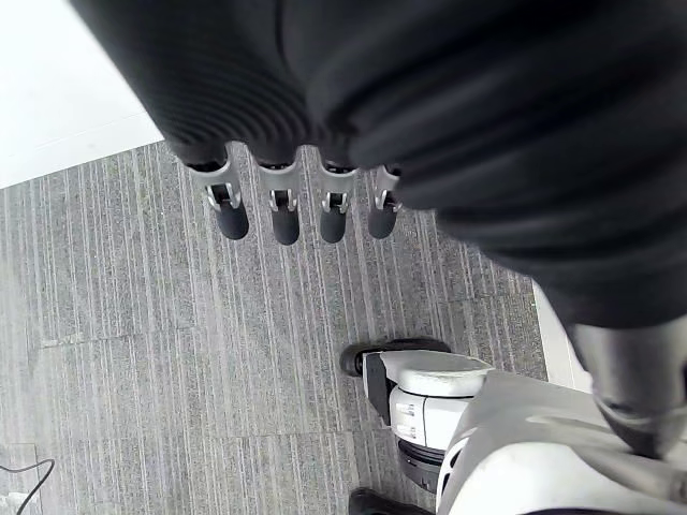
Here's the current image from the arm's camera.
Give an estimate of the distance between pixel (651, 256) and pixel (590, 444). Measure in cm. roughly 10.1 cm
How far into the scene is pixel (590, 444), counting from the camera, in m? The camera is 0.128 m from pixel (590, 444).
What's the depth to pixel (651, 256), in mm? 66 mm.
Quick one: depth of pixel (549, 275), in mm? The depth is 75 mm.
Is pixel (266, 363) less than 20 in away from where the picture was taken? No.
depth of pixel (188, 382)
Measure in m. It's roughly 0.654 m from the lens.
